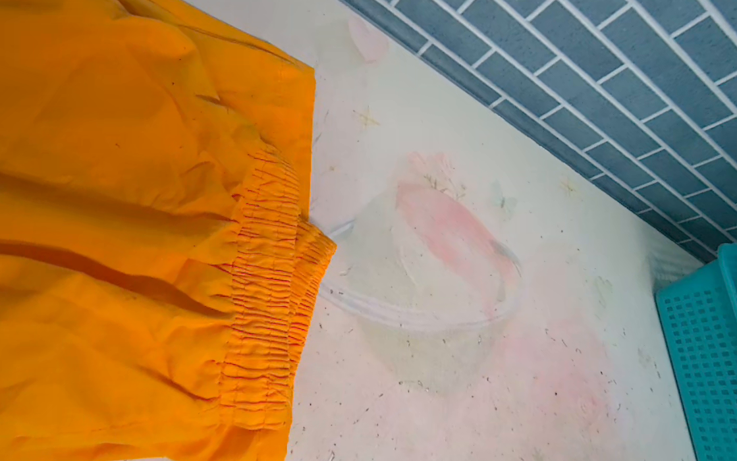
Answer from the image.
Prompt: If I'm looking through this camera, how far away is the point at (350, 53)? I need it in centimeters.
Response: 47.4 cm

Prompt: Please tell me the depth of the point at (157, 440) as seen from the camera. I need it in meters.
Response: 0.249 m

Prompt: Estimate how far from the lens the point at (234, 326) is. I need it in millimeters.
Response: 276 mm

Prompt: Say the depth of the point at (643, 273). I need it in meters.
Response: 0.705 m

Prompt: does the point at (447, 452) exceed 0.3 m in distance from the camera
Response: yes

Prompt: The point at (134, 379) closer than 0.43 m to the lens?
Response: yes

